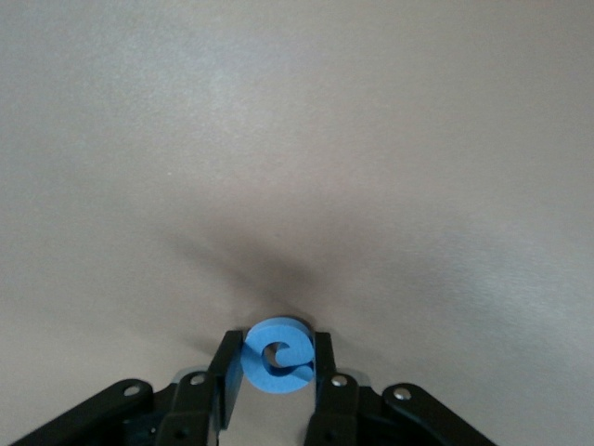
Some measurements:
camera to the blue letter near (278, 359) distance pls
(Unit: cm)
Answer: 15.0 cm
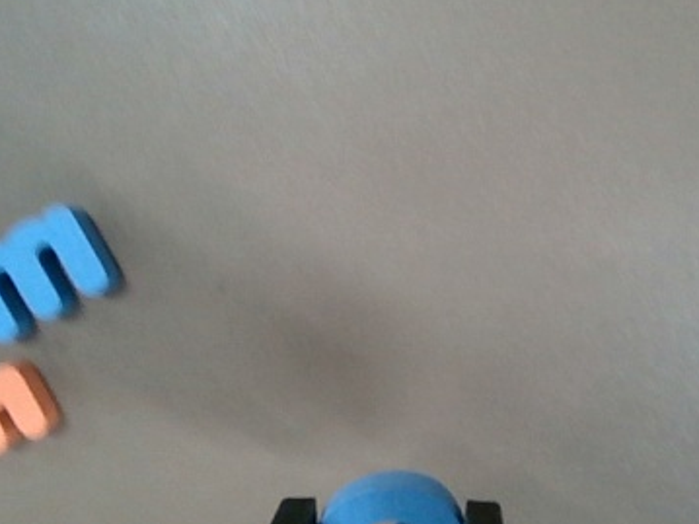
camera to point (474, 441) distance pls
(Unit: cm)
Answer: 20.6 cm
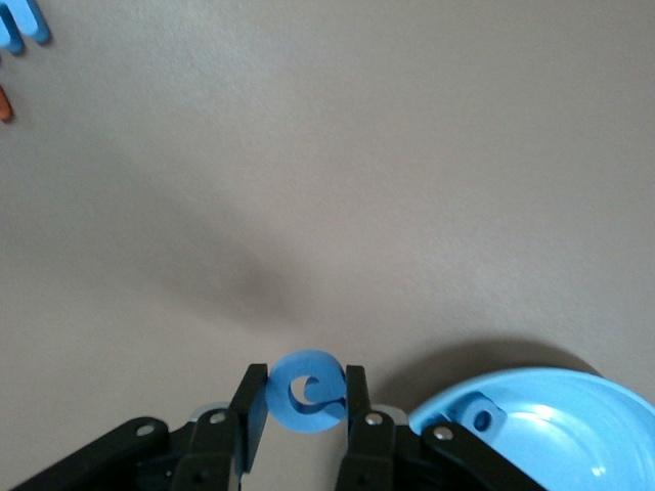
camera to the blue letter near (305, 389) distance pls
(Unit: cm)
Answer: 14.5 cm
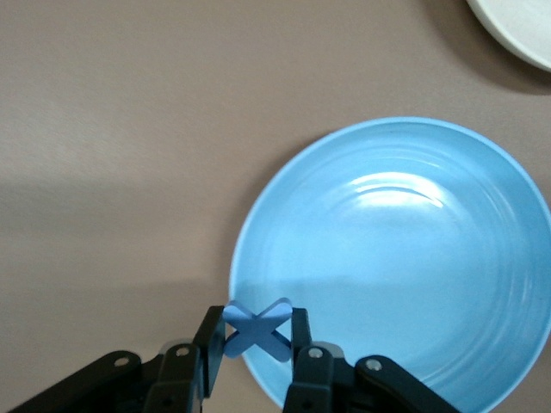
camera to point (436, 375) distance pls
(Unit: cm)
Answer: 22.1 cm
